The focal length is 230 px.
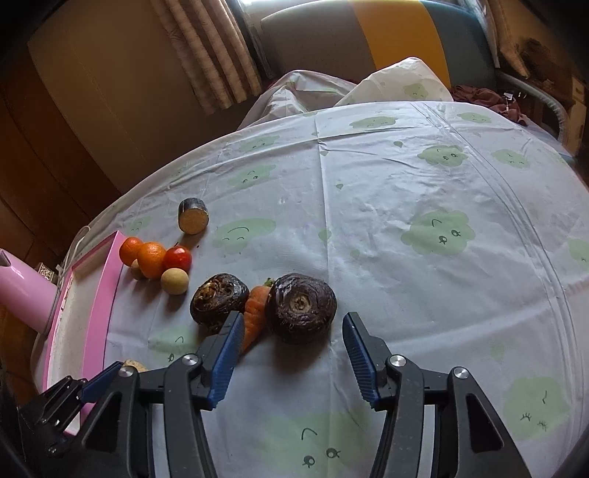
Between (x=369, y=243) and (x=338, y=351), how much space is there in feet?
0.271

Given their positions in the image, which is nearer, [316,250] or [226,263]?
[316,250]

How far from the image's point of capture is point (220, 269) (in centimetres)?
19.7

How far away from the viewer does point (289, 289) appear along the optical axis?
0.129 m

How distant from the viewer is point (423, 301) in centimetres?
12.4

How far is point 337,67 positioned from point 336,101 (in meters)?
0.311

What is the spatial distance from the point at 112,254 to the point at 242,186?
0.688 feet

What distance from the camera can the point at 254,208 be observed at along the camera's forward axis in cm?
23.2

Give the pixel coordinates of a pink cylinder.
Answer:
(22, 294)

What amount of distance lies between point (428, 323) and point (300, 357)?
0.267ft

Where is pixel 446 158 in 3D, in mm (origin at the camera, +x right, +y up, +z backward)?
(170, 109, -190)

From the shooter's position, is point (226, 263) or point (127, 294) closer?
point (226, 263)

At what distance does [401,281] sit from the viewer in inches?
5.43

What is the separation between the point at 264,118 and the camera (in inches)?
18.59

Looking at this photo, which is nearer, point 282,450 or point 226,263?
point 282,450

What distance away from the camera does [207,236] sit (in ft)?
0.764

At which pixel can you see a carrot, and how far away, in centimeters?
[254, 314], 14.1 centimeters

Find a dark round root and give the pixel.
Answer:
(300, 307)

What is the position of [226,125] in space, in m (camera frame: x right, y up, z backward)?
(-0.366, 0.730, -1.066)

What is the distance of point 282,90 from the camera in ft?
1.773
